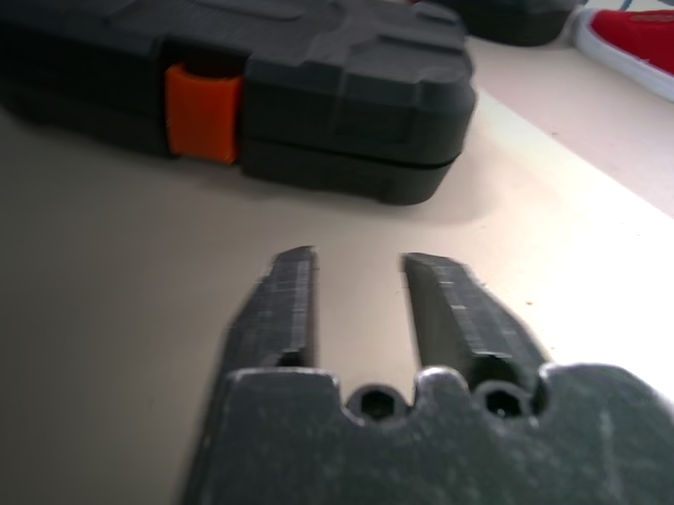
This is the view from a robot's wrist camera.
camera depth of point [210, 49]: 16.7 centimeters.
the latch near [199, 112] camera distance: 17.0 centimeters.
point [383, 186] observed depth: 19.8 centimeters.
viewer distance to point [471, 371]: 6.9 centimeters.
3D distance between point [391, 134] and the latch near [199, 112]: 8.0 centimeters.
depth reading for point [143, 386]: 13.3 centimeters.
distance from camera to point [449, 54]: 20.1 centimeters.
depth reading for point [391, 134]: 17.6 centimeters.
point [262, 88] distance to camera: 16.5 centimeters.
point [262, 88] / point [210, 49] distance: 2.7 centimeters.
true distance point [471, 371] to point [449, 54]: 17.8 centimeters.
